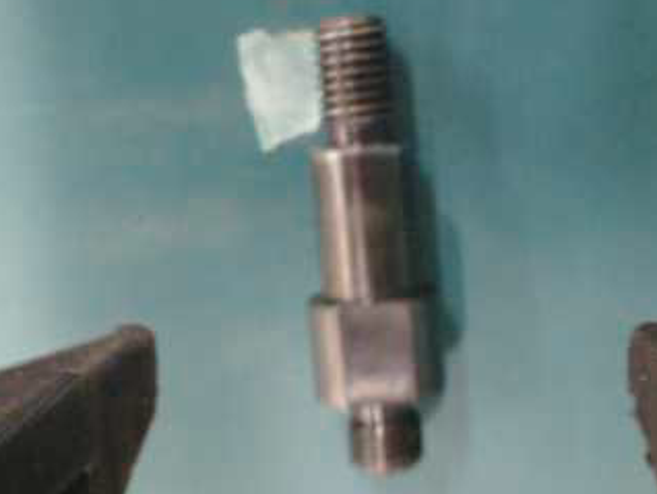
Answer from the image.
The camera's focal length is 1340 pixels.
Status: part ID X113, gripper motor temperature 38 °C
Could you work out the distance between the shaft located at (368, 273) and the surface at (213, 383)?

About 3.3 centimetres

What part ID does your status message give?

X113

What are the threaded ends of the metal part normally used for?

Screwing into or fastening to other parts

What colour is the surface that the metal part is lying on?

Teal

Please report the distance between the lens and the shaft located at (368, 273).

About 18.6 centimetres

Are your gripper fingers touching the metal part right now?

No

